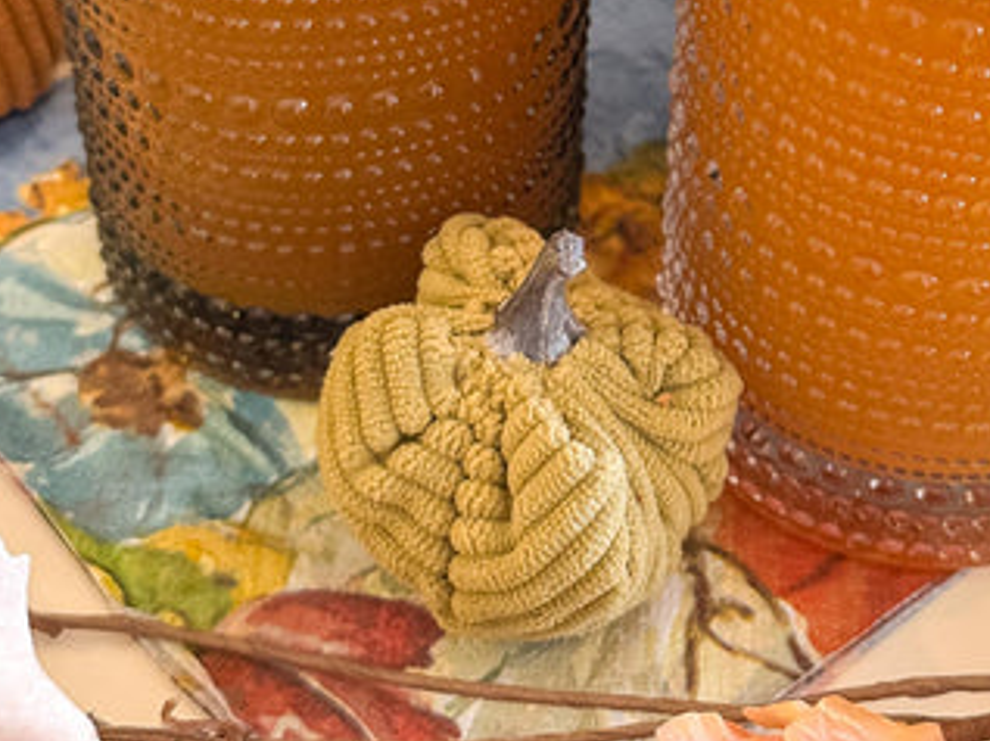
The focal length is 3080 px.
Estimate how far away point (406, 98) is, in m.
0.42
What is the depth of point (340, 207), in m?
0.43
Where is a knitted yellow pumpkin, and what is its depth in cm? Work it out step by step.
Pixel: (524, 434)
Edges: (375, 312), (674, 561)
Size in the image = √((674 - 375)² + (561 - 312)²) = 389 px
Actual size ≈ 5.1 cm
Depth = focal length · actual size / size in the image = 3080 · 5.1 / 389 = 40.4 cm
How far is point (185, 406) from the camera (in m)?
0.45
